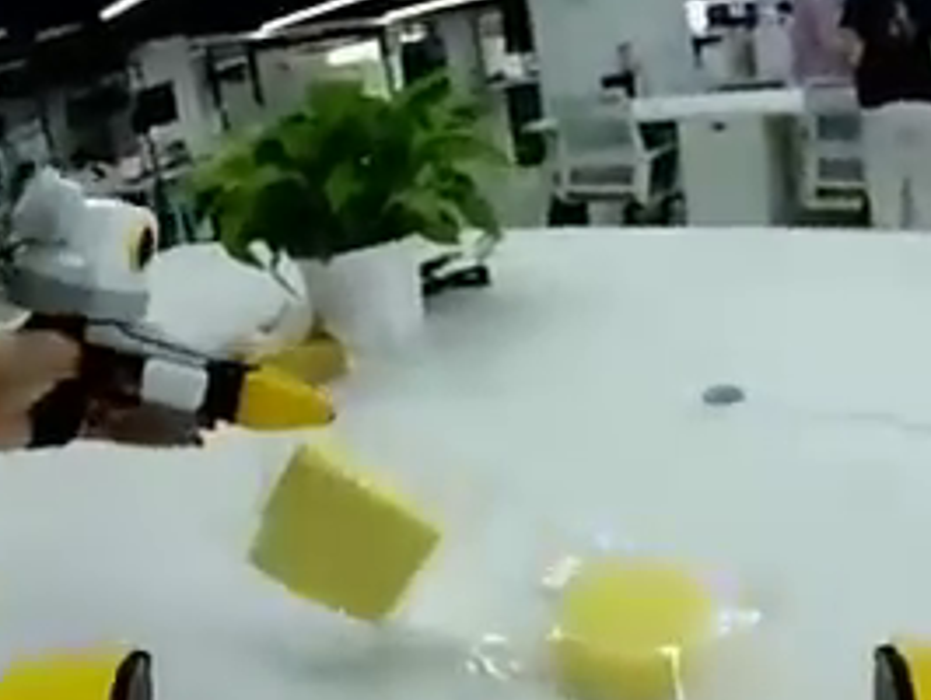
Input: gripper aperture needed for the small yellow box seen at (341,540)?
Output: 8.6 cm
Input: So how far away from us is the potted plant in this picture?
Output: 77.2 cm
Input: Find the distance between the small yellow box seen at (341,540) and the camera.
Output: 37.2 cm
